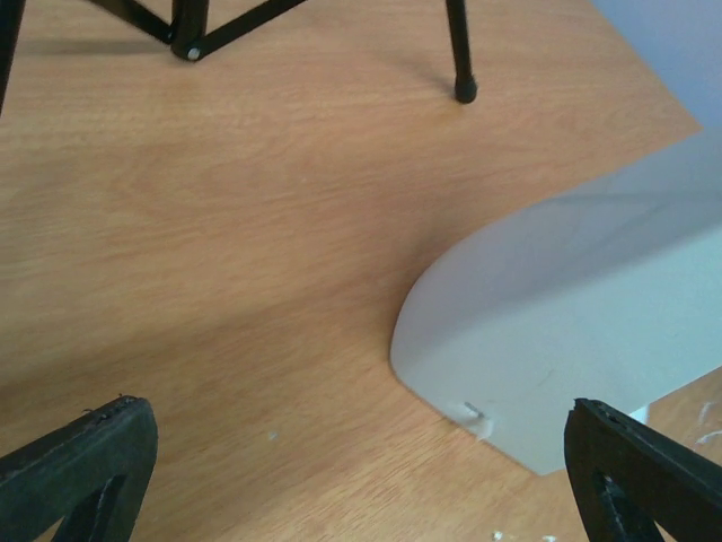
Q: Should you shift left or right to be lined up with the tripod leg @ x=465, y=89?
A: Right, judging by the image.
Q: Question for the scene: gripper goes 60 cm ahead in its facing direction — is the tripod leg @ x=465, y=89 still beyond it?
A: No
Q: How far is the tripod leg @ x=465, y=89 from the tool's pointing line, up or down, in the wrist camera image?
A: The tripod leg @ x=465, y=89 is 4.6 cm up.
